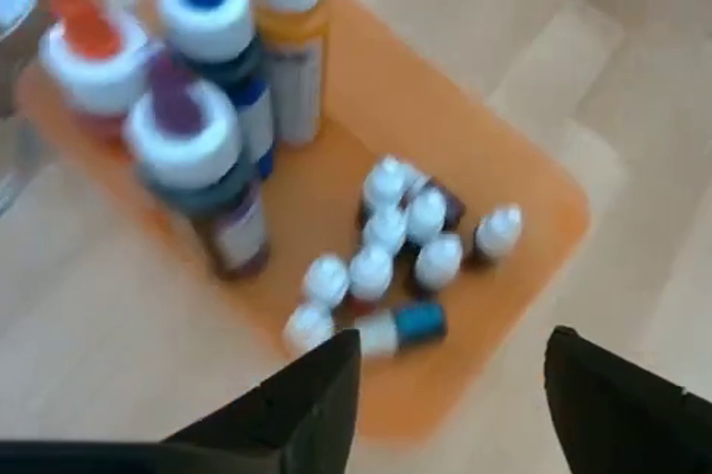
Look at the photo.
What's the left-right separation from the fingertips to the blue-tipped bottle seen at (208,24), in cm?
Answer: 6.8 centimeters to the left, more or less.
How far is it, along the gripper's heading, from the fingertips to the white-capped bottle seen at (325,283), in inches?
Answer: Roughly 3.1 inches.
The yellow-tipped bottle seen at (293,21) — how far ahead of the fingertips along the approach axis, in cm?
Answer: 9.7 centimeters.
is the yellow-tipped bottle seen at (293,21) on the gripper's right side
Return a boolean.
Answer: false
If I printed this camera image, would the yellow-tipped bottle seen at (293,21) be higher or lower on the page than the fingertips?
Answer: The yellow-tipped bottle seen at (293,21) is higher in the camera image.
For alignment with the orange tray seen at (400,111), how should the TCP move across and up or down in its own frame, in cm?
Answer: Aligning the claw with the orange tray seen at (400,111) in the tool frame takes 0.7 centimeters to the left and 4.7 centimeters up.
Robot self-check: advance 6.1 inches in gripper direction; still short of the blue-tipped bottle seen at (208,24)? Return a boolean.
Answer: false
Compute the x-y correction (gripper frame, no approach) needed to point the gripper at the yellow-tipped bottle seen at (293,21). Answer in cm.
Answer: It's 4.7 centimeters to the left and 8.2 centimeters up.
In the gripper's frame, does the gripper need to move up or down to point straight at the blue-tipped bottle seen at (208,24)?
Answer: In the gripper's frame, pointing straight at the blue-tipped bottle seen at (208,24) requires the gripper to move up.
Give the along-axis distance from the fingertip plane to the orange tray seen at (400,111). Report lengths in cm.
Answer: I'd say 19.3 centimeters.
